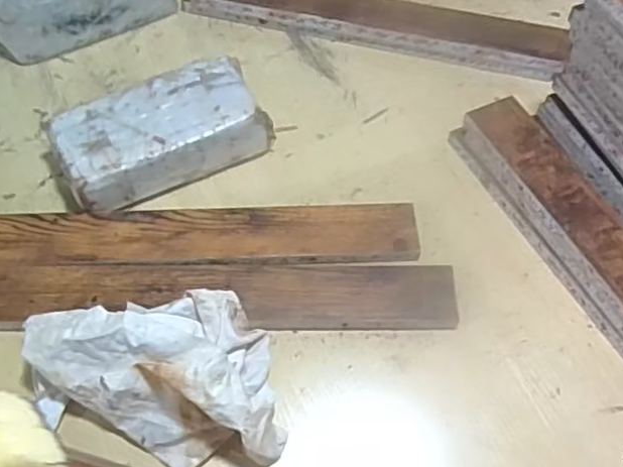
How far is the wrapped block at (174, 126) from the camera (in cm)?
66.1
